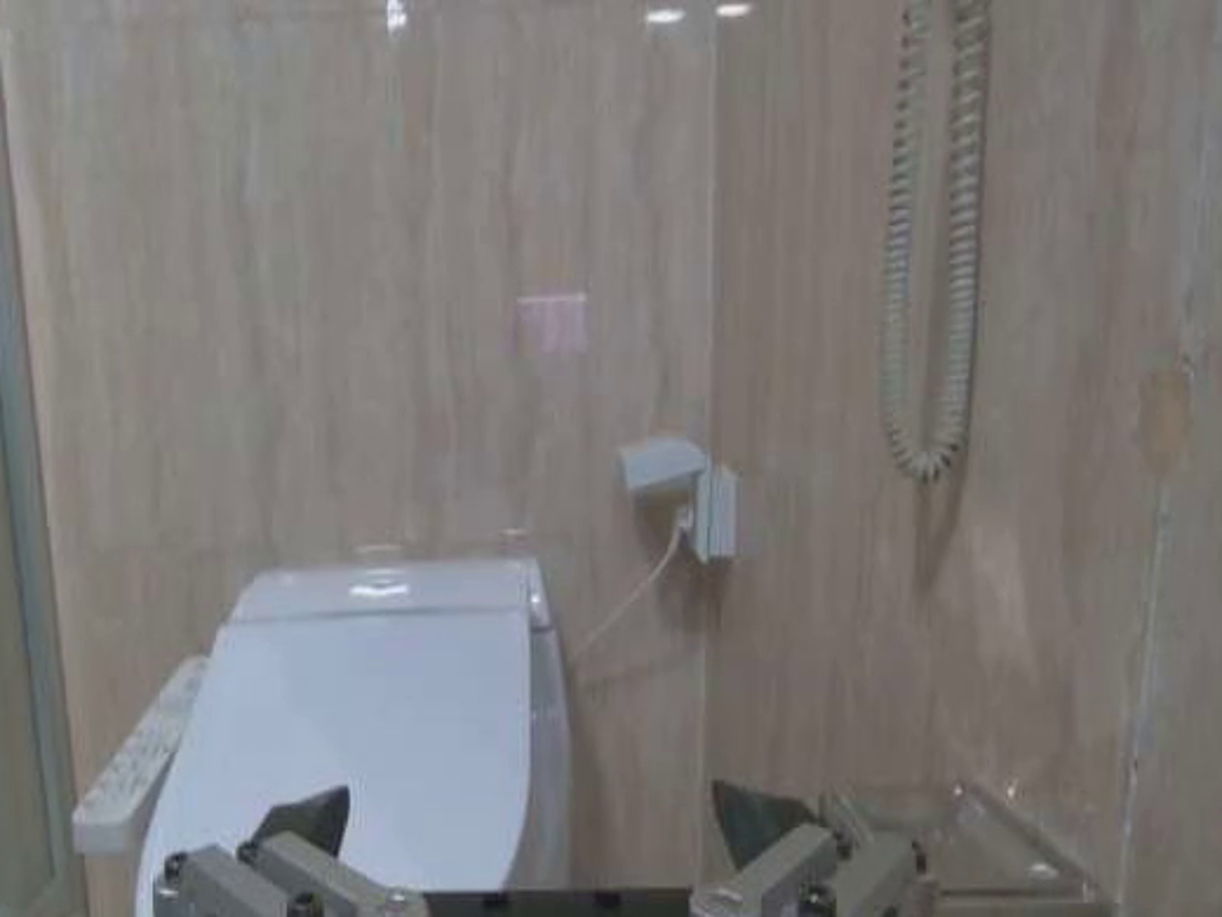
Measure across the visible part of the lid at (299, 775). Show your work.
True size ≈ 37.4 cm
Edge pixels: (170, 775), (527, 775)
Apparent size = 527 − 170 = 357 px
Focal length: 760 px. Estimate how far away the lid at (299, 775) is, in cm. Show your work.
Depth = focal length × true size / apparent size = 760 × 37.4 / 357 = 79.6 cm
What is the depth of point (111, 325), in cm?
117.8
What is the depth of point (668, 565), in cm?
120.1
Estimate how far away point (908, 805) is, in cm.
47.3
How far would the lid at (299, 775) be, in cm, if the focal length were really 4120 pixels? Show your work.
Depth = focal length × true size / apparent size = 4120 × 37.4 / 357 = 431.6 cm
